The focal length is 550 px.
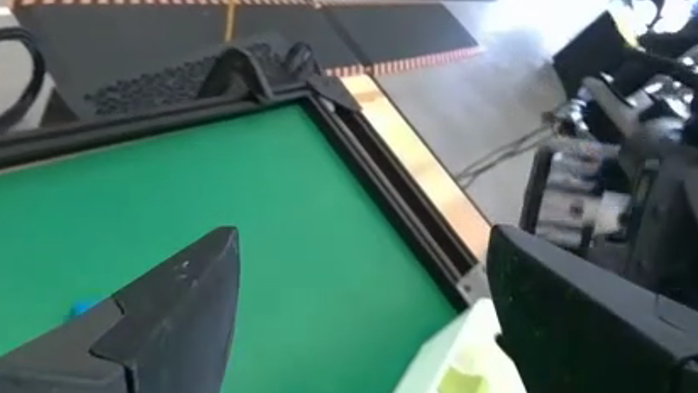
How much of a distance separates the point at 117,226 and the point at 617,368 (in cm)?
41.1

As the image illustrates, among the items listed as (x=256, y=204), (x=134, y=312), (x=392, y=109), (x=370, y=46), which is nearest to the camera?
(x=134, y=312)

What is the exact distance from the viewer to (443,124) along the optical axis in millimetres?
2762

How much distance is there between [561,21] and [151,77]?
444.1 centimetres

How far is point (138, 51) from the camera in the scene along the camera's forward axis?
5.705ft

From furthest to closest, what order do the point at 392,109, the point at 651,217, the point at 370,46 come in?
1. the point at 370,46
2. the point at 392,109
3. the point at 651,217

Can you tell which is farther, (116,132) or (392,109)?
(392,109)

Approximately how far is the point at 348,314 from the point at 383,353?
0.156 ft

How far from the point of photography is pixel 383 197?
63.6 cm

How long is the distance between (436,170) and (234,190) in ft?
1.089

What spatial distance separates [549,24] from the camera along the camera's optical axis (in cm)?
467.1

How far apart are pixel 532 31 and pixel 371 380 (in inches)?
188.84

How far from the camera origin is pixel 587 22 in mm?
4563

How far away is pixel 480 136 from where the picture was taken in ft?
9.607

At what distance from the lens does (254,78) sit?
0.588m

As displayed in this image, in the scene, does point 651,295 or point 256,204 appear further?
point 256,204

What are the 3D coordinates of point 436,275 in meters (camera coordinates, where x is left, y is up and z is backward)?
(-0.095, -0.086, -0.620)

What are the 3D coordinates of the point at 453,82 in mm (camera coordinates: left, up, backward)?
(-590, 656, -3153)

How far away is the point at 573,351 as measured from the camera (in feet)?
0.263

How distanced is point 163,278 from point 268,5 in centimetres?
255.0

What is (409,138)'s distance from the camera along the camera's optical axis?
76.3cm

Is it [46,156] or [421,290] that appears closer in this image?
[46,156]

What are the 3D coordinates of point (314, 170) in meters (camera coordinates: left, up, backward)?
(0.039, 0.029, -0.606)
